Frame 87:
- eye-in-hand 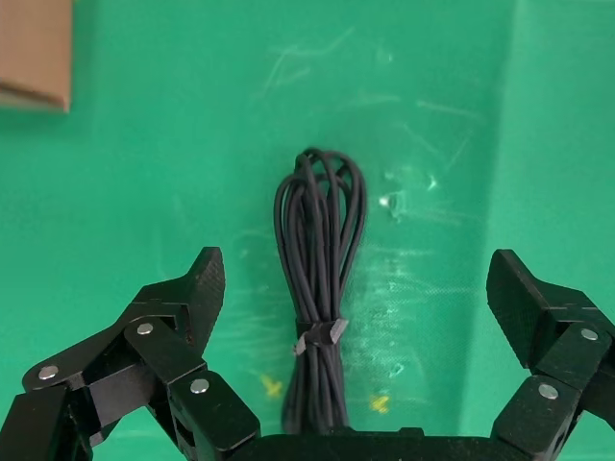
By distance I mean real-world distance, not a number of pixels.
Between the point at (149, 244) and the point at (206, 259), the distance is 11.8cm.
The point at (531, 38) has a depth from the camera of 20.5cm.
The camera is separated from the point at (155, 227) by 24.8cm.
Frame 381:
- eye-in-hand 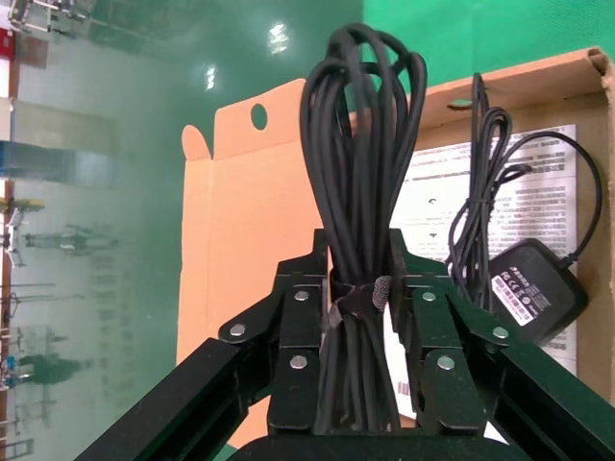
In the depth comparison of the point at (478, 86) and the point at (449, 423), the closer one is the point at (449, 423).
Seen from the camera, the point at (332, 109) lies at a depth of 14.4cm.
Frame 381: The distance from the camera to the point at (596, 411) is 7.9cm.
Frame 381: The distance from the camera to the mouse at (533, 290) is 22.7cm.
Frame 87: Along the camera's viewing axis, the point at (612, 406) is 9.6cm out.
